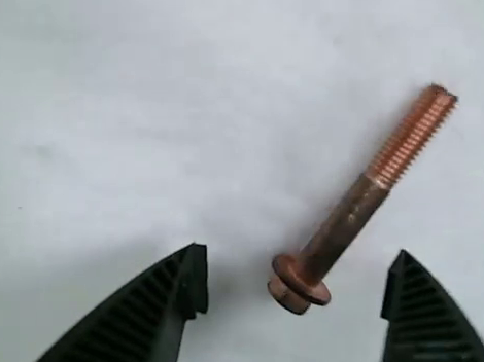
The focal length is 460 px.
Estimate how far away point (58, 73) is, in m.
0.12
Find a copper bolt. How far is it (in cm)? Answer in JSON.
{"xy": [361, 194], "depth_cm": 13.9}
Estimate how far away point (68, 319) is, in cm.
15.5
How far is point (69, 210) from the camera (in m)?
0.14
